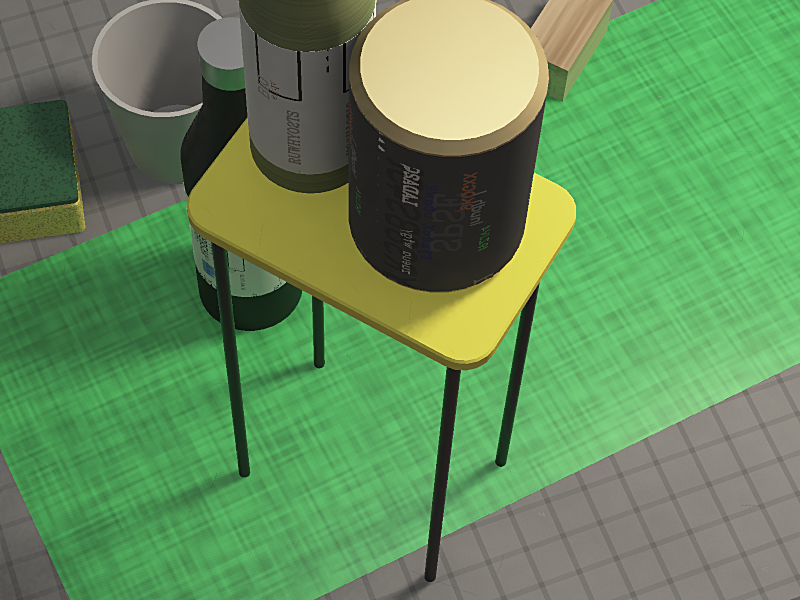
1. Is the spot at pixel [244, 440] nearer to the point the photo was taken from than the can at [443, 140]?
no
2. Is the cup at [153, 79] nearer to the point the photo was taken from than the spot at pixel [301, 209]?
no
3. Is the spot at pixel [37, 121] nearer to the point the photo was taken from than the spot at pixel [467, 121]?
no
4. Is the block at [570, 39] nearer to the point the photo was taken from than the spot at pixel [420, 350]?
no
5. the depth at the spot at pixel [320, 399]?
1.050m
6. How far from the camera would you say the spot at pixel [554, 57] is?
1.128m
